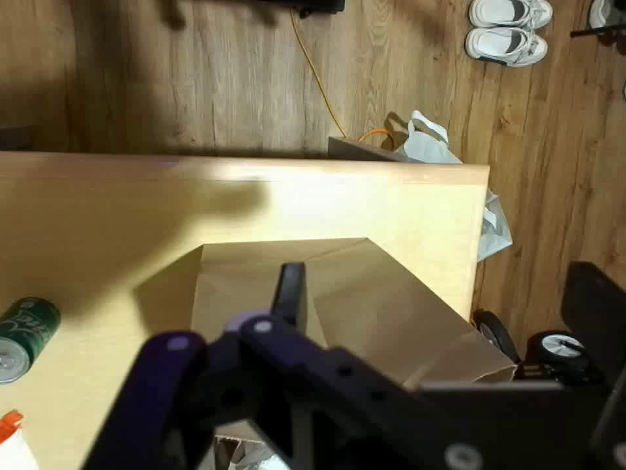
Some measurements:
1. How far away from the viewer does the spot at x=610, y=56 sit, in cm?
~149.5 cm
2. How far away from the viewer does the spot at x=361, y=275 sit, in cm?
~50.6 cm
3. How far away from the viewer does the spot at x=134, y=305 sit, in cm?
~62.3 cm
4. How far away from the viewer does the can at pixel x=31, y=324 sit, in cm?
~54.4 cm
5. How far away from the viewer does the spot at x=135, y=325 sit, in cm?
~63.0 cm
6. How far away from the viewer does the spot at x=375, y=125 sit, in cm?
~140.4 cm
